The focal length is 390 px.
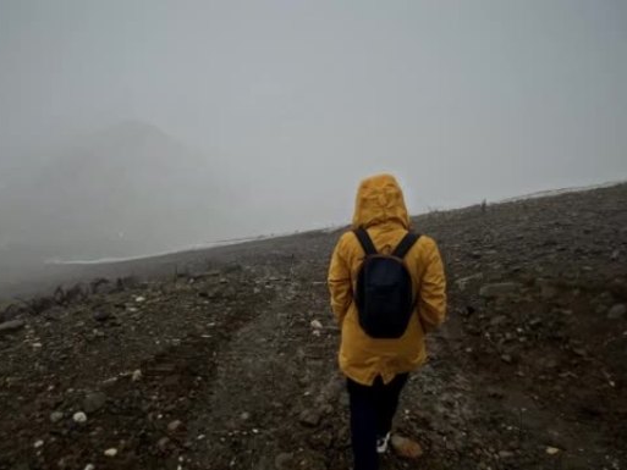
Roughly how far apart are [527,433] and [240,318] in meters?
5.75

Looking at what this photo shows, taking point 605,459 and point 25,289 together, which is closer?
point 605,459

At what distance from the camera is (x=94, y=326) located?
7.82 metres

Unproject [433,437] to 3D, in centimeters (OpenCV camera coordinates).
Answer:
(148, 252, 494)

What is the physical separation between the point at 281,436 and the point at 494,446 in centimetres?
258

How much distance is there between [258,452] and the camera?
189 inches

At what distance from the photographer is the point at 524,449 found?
471 centimetres

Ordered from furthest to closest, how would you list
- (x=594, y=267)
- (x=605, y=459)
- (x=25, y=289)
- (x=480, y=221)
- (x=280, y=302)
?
1. (x=25, y=289)
2. (x=480, y=221)
3. (x=280, y=302)
4. (x=594, y=267)
5. (x=605, y=459)

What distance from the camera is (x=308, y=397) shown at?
19.3 feet

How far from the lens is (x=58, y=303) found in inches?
382

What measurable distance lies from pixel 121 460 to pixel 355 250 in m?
3.80

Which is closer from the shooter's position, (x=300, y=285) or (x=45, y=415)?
(x=45, y=415)

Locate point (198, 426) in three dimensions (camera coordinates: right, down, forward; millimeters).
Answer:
(-1565, 2605, 5214)

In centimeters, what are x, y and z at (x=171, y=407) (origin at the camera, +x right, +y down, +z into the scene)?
(-205, 249, 553)

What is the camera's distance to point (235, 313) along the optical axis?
29.4 ft

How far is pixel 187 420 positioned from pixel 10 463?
205 centimetres

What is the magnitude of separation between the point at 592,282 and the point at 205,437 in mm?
6793

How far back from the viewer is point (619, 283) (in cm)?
673

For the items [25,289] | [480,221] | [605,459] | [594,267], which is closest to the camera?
[605,459]

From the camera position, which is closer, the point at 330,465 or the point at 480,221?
the point at 330,465

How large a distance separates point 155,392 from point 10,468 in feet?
6.11

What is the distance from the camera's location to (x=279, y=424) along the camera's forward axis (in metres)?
5.30

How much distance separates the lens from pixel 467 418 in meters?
5.29
